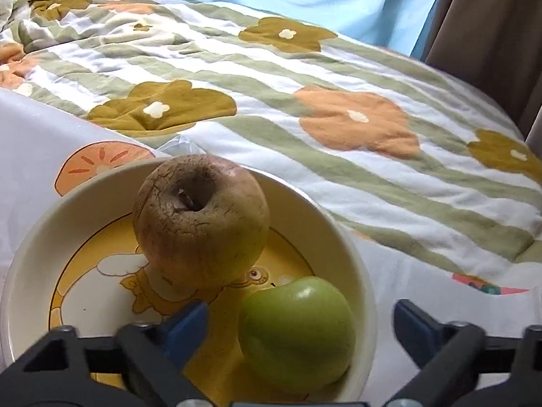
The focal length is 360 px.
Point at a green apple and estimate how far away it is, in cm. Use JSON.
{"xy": [294, 329], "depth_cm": 14.8}
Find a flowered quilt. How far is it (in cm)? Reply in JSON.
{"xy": [417, 162], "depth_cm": 67.9}
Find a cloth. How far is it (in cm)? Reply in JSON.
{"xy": [36, 138], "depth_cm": 27.0}
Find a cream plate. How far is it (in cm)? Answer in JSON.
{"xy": [78, 270], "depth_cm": 18.9}
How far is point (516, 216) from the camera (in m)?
0.575
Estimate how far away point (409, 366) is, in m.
0.196
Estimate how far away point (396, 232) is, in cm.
51.8
